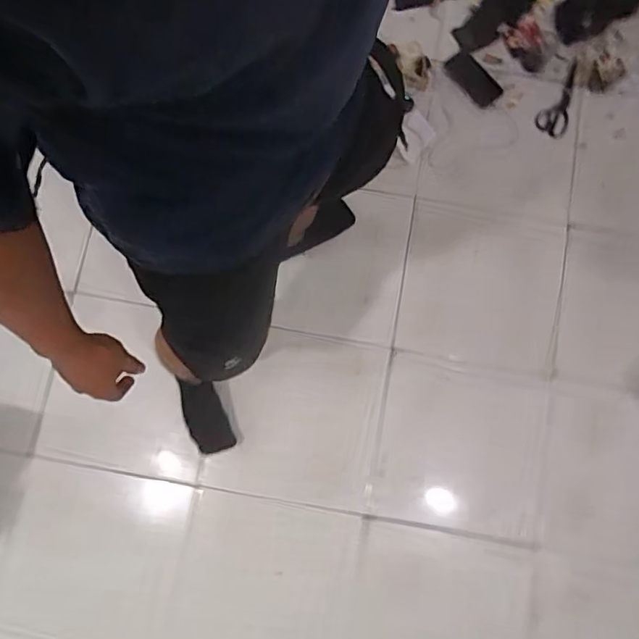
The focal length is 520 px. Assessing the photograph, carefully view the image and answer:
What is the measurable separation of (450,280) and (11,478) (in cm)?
116.6

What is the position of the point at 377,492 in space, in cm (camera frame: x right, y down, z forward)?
(13.5, 40.4, 121.6)

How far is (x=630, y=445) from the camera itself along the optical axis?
1.230 metres

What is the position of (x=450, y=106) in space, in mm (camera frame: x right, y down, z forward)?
(335, -547, 1333)

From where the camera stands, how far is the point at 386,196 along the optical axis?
133.2cm

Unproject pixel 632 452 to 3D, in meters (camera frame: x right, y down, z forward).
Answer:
(0.736, 0.313, 1.225)

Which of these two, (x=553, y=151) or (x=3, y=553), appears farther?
(x=553, y=151)

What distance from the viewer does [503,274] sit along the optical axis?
1324 mm

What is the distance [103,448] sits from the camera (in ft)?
4.122

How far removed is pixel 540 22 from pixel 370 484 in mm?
1272

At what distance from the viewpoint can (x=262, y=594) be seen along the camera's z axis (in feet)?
3.825

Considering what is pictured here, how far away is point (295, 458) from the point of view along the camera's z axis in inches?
49.50

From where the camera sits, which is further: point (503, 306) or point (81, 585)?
point (503, 306)

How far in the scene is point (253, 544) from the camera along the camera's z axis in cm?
119.5

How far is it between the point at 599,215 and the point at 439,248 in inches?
16.42

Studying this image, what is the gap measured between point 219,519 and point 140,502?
0.193 m

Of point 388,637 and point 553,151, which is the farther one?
point 553,151

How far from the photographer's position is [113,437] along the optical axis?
1.264 m

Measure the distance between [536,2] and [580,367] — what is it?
3.164ft

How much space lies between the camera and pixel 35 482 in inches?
47.47

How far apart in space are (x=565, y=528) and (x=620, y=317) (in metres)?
0.528
